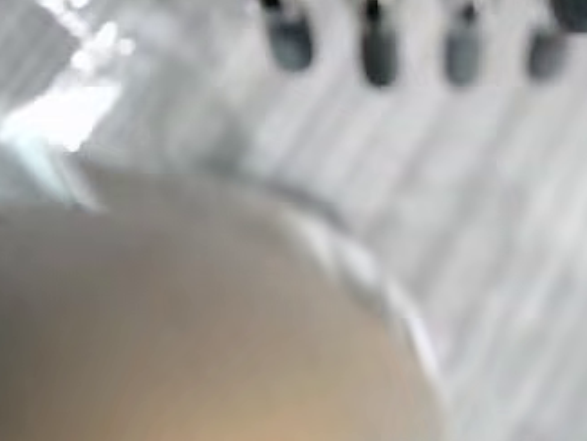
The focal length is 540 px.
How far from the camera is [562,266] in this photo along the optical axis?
0.661 meters

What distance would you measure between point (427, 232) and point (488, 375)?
20.1 centimetres

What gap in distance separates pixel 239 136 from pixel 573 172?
417 mm

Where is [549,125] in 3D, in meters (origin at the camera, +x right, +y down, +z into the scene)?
(0.320, -0.118, 0.635)

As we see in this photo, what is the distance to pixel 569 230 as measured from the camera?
0.656 meters

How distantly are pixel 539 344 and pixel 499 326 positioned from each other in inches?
2.61

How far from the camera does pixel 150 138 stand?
0.570 metres

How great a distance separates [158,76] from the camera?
1.855 feet

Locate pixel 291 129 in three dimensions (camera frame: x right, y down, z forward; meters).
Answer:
(0.000, -0.097, 0.587)

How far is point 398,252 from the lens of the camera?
62.0 centimetres

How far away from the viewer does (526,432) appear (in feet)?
2.230

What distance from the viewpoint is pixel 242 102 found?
578 millimetres

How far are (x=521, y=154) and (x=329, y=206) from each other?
249mm

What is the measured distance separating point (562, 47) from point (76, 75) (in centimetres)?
51.2

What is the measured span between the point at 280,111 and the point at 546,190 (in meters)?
0.344

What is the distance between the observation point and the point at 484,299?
646mm

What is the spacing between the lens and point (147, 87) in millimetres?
565

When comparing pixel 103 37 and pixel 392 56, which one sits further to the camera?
pixel 103 37

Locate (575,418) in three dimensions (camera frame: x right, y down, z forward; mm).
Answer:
(376, 266, 693)

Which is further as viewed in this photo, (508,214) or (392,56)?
(508,214)

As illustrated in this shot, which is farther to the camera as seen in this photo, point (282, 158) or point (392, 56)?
point (282, 158)
